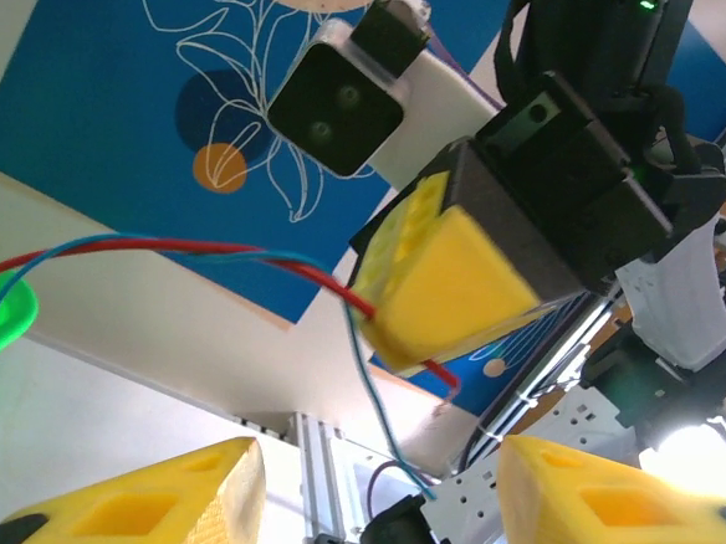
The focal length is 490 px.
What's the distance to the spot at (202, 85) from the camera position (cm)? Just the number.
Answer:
54.7
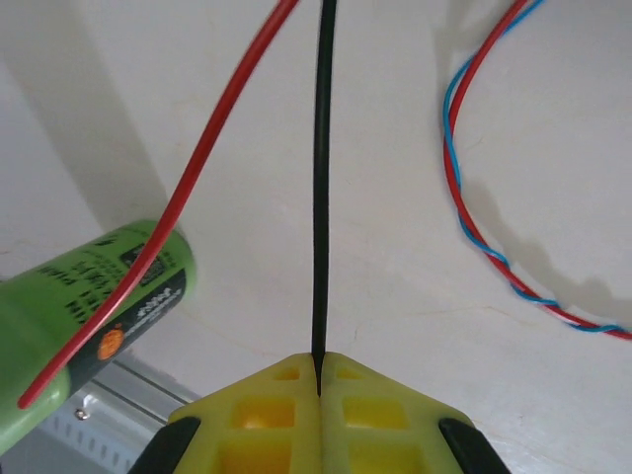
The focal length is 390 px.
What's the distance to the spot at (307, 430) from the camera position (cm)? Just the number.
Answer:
6.1
